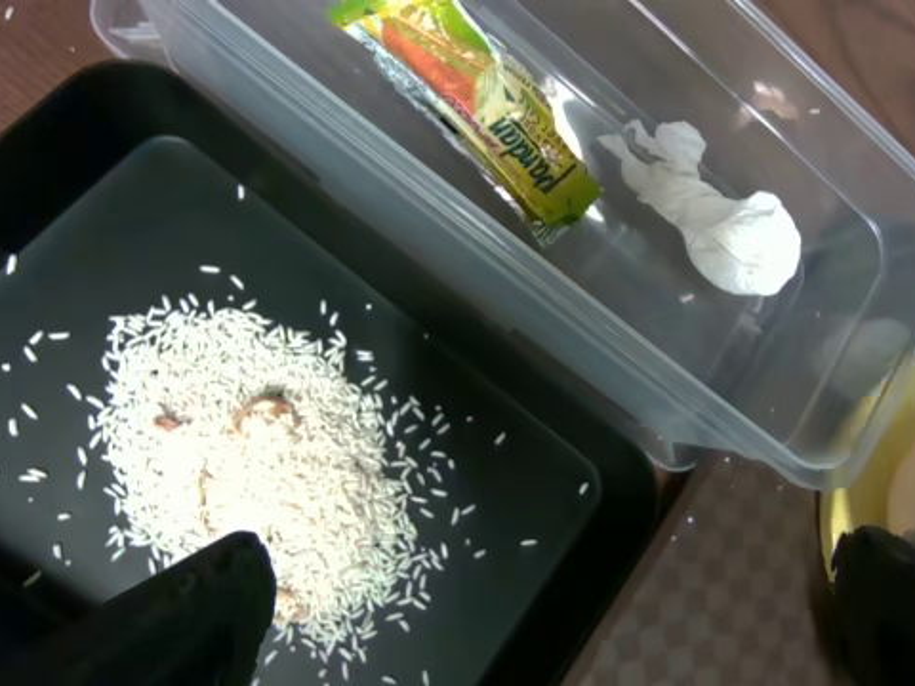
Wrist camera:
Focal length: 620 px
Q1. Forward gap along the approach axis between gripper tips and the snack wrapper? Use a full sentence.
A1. Projected onto the approach axis, the distance from the fingertips to the snack wrapper comes to 0.224m.

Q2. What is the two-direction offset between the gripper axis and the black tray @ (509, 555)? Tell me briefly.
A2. The gripper should go 0.017m to the left and 0.134m down.

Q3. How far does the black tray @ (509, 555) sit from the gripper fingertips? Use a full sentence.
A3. Right now, the black tray is 0.192m from the gripper tips.

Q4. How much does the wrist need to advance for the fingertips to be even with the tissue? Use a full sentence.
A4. The fingertips would draw even with the tissue after a forward move of 0.208m.

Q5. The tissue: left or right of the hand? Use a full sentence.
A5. To center on the tissue, the arm must translate right.

